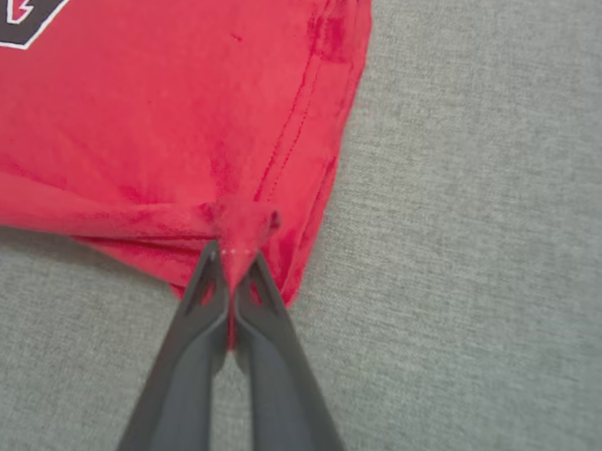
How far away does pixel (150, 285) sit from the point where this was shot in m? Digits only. 0.139
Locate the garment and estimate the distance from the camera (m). (151, 100), 0.159 metres
